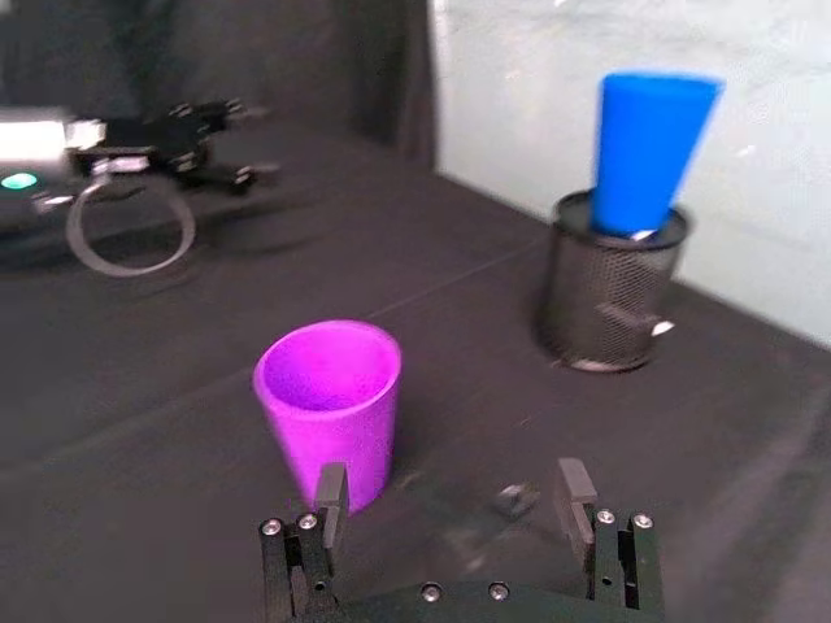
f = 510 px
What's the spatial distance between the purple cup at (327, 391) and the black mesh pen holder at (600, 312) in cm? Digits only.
17.6
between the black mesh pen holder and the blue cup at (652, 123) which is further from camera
black mesh pen holder
